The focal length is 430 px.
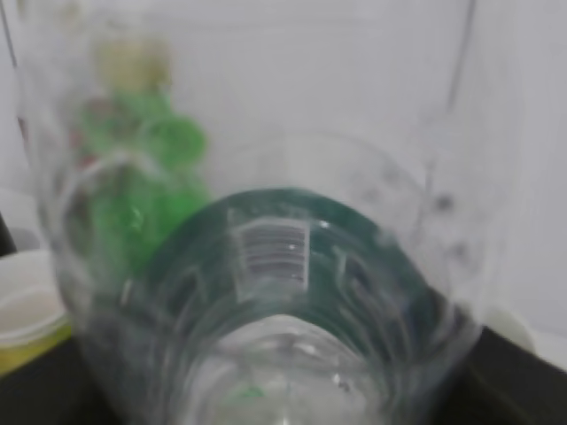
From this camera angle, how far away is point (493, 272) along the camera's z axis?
1.164 ft

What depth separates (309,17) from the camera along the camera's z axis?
1.030 ft

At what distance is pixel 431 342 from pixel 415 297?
0.014 metres

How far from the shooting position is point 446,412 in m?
0.070

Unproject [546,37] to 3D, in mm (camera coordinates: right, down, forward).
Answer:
(158, -96, 266)

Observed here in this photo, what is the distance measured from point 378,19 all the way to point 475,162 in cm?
12.4

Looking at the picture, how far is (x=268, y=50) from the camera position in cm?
32.8

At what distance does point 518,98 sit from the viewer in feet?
0.941

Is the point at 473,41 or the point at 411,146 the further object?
the point at 411,146

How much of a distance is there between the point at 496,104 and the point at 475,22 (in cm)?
5.5

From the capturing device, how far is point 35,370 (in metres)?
0.070

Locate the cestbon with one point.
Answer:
(275,266)

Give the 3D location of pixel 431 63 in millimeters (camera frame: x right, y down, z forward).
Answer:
(100, -91, 300)

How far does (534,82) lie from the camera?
279mm

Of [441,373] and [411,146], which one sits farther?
[411,146]

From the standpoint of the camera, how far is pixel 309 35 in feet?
1.043
